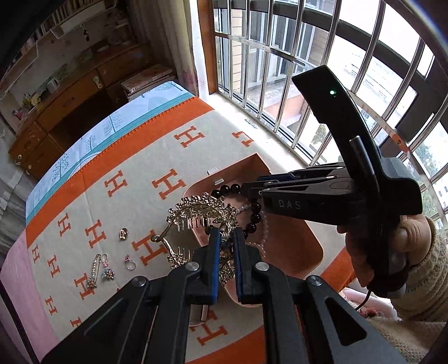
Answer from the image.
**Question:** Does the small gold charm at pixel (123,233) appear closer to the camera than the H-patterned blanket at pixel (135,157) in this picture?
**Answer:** Yes.

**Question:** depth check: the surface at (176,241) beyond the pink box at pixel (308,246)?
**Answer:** Yes.

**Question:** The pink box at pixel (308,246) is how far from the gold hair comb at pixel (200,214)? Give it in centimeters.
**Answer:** Close to 15.9 cm.

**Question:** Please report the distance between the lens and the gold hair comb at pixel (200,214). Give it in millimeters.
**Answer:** Maybe 150 mm.

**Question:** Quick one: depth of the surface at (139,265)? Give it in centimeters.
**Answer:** It's 22.8 cm away.

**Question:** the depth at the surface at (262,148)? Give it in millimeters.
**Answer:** 311 mm, roughly.

